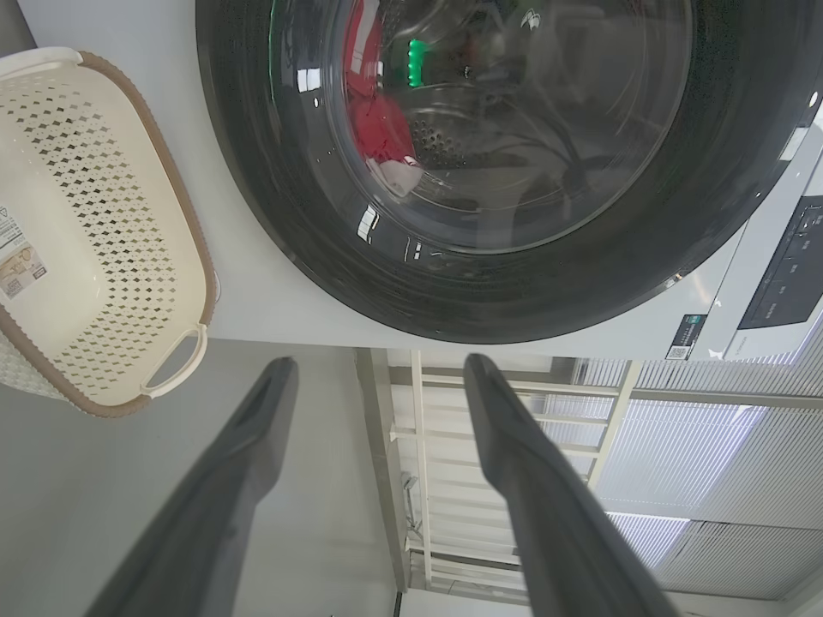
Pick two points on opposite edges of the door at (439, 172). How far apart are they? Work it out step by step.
True size ≈ 48.1 cm
Edge pixels: (231, 172), (789, 172)
Size in pixels = 789 - 231 = 558 px
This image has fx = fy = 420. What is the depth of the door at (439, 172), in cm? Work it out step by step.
Distance from the camera = focal length * true size / size in pixels = 420 * 48.1 / 558 = 36.2 cm
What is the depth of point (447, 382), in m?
1.77
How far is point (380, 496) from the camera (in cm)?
207.3
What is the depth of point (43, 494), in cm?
46.3
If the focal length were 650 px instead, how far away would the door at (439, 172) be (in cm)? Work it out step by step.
Distance from the camera = focal length * true size / size in pixels = 650 * 48.1 / 558 = 56.0 cm
